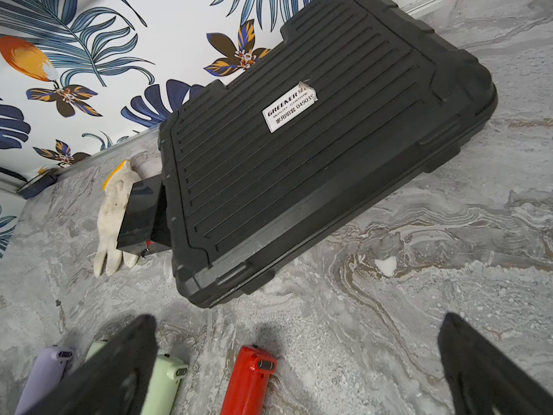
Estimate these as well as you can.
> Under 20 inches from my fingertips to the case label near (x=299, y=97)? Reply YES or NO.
YES
